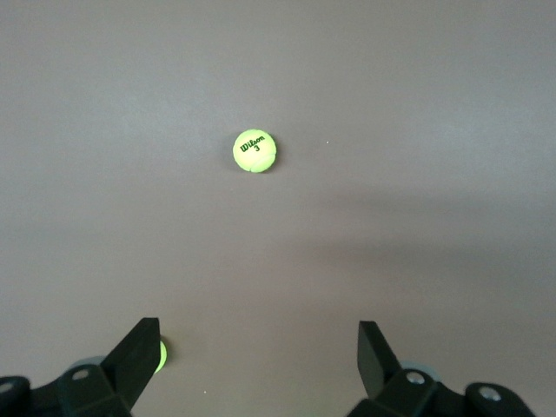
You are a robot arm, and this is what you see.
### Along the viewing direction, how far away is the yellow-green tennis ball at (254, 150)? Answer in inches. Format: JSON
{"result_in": 20.4}

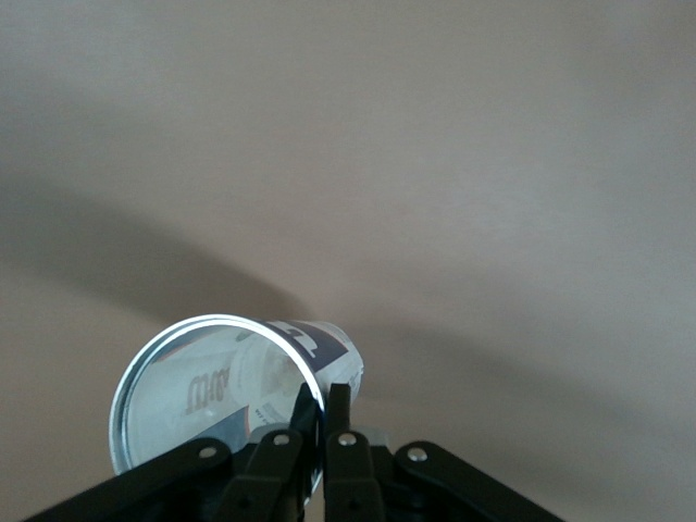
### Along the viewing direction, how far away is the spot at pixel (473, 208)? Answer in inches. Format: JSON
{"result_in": 15.7}

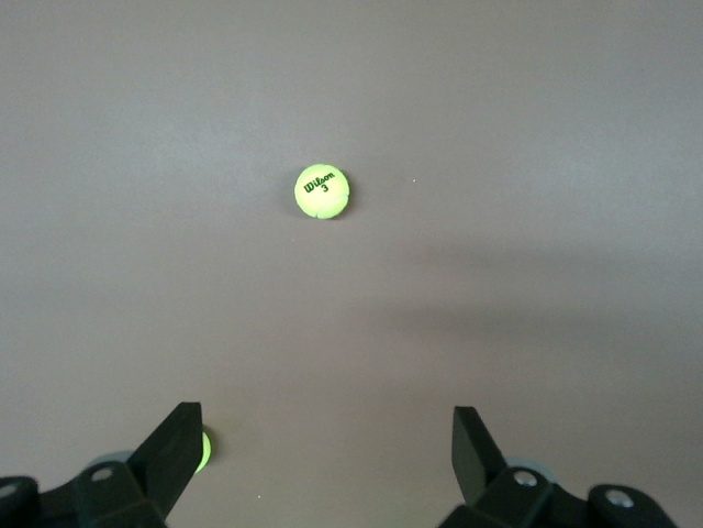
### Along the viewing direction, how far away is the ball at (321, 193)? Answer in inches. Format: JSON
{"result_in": 20.4}

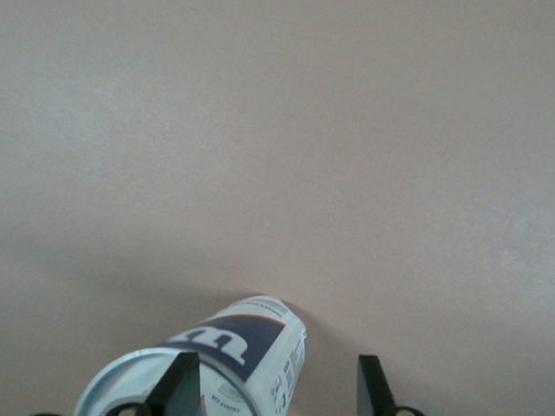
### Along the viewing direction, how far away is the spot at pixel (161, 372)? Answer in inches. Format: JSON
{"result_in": 7.0}

